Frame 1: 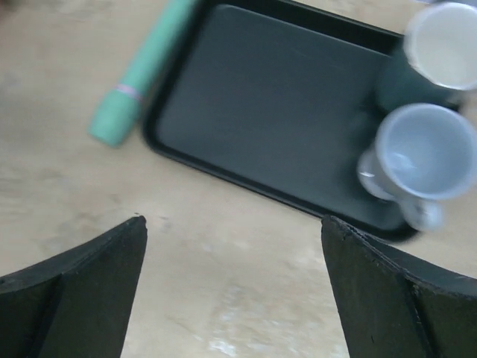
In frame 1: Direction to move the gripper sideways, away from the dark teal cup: left.
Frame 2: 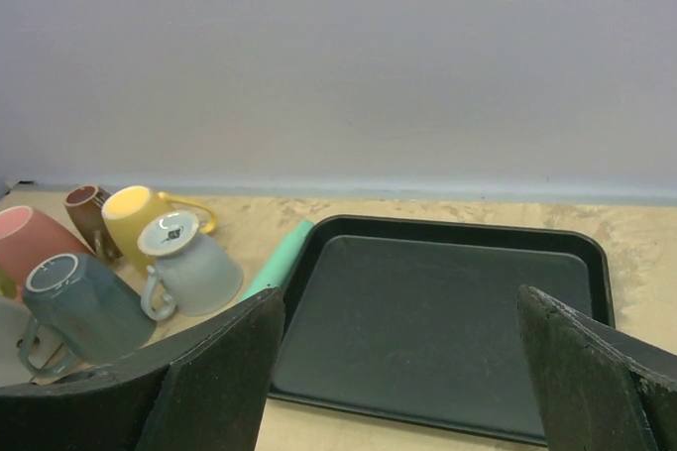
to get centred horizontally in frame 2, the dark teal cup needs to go right.
